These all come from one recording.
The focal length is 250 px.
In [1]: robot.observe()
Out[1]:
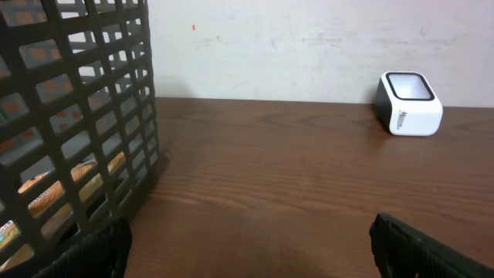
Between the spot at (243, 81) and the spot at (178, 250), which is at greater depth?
the spot at (243, 81)
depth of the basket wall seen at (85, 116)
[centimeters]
19.2 centimeters
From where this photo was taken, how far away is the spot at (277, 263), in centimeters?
25.7 centimeters
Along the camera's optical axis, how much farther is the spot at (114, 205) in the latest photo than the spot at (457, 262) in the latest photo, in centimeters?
19.0 centimeters
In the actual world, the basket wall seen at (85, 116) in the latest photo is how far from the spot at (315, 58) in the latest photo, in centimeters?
47.8 centimeters
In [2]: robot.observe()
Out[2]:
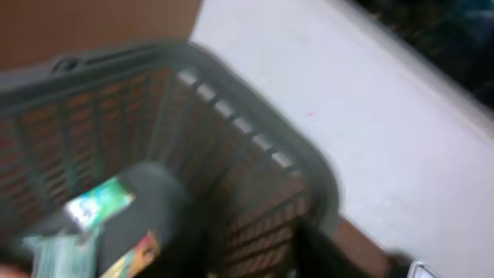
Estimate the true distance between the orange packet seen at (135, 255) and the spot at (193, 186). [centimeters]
14.4 centimeters
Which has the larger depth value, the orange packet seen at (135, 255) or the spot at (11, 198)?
the orange packet seen at (135, 255)
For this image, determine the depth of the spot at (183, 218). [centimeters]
44.5 centimeters
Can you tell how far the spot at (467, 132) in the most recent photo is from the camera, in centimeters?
44.9 centimeters
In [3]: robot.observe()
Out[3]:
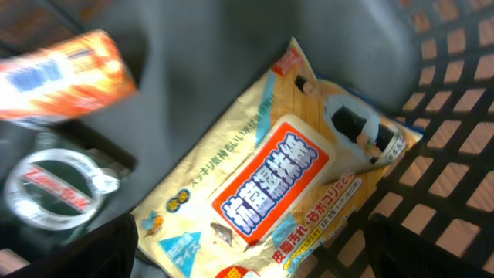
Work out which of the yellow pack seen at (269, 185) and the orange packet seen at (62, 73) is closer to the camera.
the orange packet
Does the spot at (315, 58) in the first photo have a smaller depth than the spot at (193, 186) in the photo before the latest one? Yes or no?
no
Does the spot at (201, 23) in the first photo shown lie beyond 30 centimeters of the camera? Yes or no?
yes
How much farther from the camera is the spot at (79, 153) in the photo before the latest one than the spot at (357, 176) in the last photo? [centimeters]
14.6 centimeters
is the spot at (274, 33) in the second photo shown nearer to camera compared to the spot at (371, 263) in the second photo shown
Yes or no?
yes
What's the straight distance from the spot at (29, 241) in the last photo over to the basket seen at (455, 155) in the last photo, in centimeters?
30.3 centimeters
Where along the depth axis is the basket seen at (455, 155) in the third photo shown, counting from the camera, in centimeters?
16.6 centimeters
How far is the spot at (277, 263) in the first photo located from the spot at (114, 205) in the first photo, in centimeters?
17.7 centimeters
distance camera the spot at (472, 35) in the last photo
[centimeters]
19.9 centimeters
